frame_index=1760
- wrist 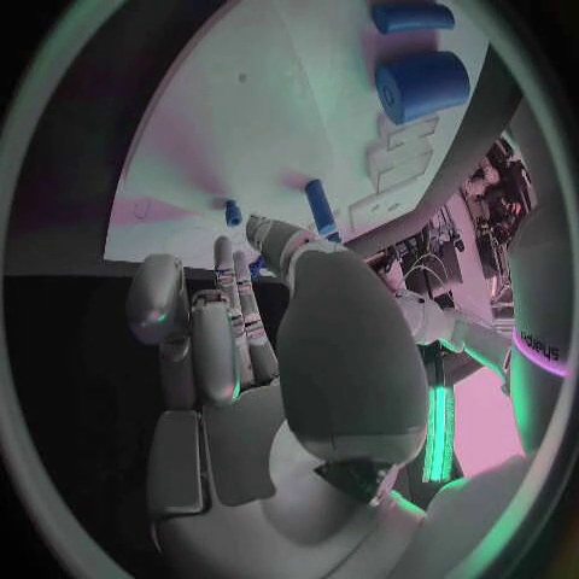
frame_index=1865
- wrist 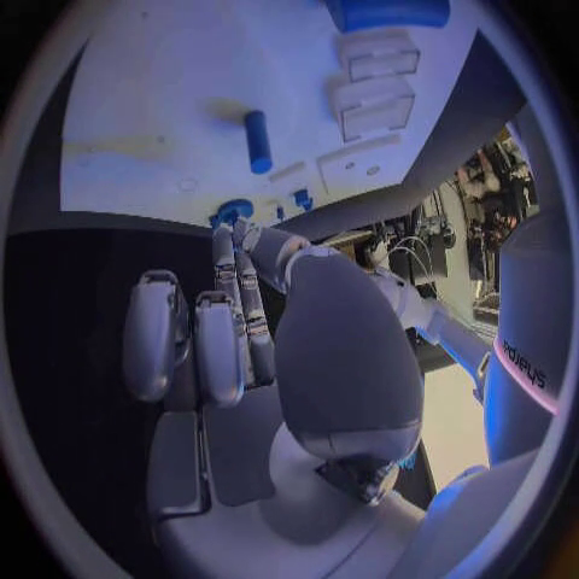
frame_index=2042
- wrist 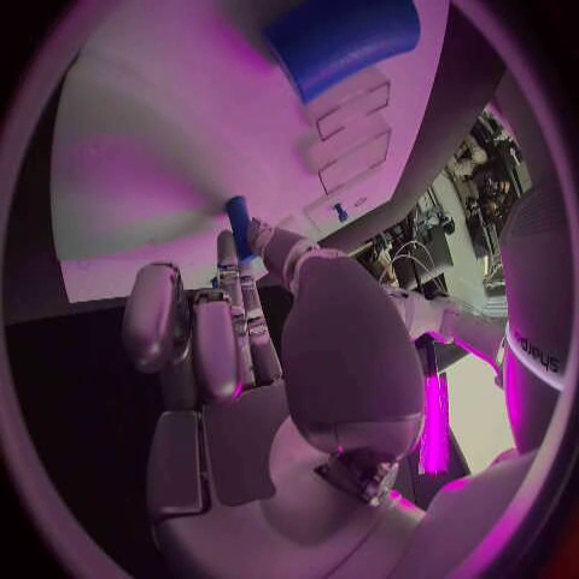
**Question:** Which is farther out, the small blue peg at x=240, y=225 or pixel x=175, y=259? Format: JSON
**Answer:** {"estimate": "pixel x=175, y=259"}

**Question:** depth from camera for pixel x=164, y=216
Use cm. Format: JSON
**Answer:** {"estimate_cm": 10.5}

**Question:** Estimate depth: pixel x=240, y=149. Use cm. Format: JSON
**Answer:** {"estimate_cm": 9.1}

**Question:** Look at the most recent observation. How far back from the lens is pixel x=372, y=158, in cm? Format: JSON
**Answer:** {"estimate_cm": 11.7}

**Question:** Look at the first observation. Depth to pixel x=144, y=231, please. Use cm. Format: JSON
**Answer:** {"estimate_cm": 11.9}

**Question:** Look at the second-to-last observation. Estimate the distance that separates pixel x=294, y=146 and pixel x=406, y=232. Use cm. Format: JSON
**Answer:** {"estimate_cm": 75.9}

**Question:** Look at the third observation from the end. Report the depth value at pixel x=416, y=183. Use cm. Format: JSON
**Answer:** {"estimate_cm": 18.7}

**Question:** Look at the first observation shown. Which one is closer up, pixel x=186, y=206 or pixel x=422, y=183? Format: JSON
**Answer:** {"estimate": "pixel x=186, y=206"}

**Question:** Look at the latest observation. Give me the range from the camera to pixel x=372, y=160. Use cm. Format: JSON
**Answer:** {"estimate_cm": 12.0}

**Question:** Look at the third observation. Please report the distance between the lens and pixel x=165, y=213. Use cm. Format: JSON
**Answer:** {"estimate_cm": 10.3}

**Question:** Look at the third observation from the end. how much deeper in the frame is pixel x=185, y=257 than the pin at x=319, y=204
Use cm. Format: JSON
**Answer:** {"estimate_cm": 6.9}

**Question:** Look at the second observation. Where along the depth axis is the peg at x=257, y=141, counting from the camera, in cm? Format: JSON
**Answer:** {"estimate_cm": 9.2}

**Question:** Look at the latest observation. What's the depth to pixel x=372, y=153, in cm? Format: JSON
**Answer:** {"estimate_cm": 11.1}

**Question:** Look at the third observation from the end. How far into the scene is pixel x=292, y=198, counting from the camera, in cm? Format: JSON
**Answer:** {"estimate_cm": 16.7}

